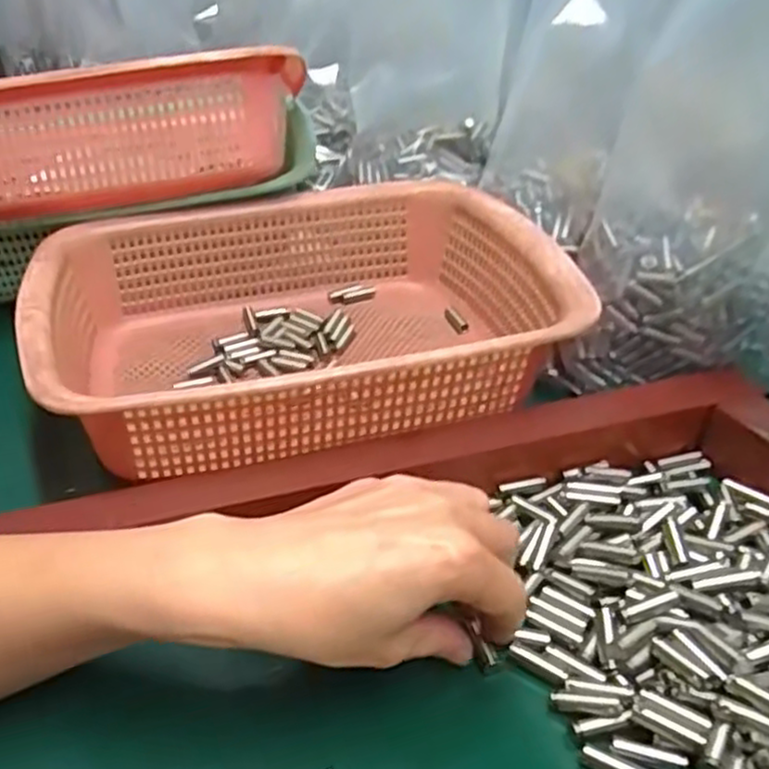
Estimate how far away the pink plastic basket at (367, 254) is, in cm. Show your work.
Edges: (21, 375), (596, 290)
Actual span ≈ 34.8 cm
Span in the image = √((596 − 21)² + (375 − 290)²) = 581 px
Focal length ≈ 740 px
Depth = focal length × actual span ÷ span in the image = 740 × 34.8 ÷ 581 = 44.3 cm
